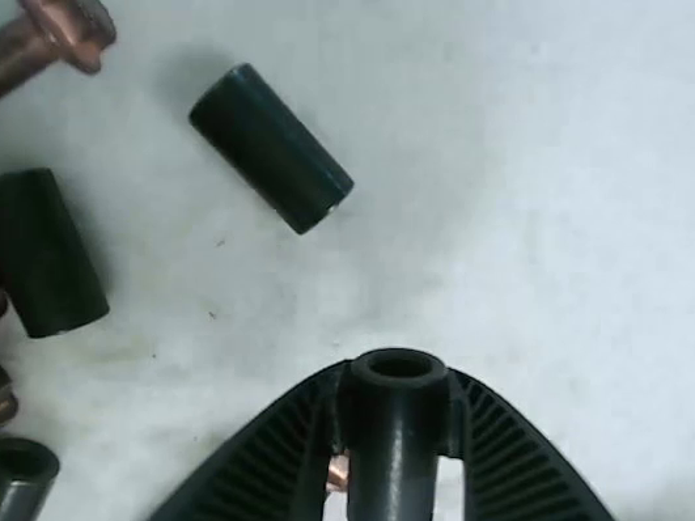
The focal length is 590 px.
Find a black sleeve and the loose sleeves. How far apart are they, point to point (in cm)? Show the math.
Black sleeve: at (397, 458), depth ≈ 11.9 cm
Loose sleeves: at (271, 147), depth ≈ 13.4 cm
Offset across the image ≈ 7.3 cm
Depth offset = 13.4 - 11.9 = 1.5 cm
Total distance = sqrt(offset across the image^2 + depth offset^2) = sqrt(7.3^2 + 1.5^2) = 7.5 cm
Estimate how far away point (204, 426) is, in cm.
15.9
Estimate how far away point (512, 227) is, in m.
0.158
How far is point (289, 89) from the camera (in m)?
0.140
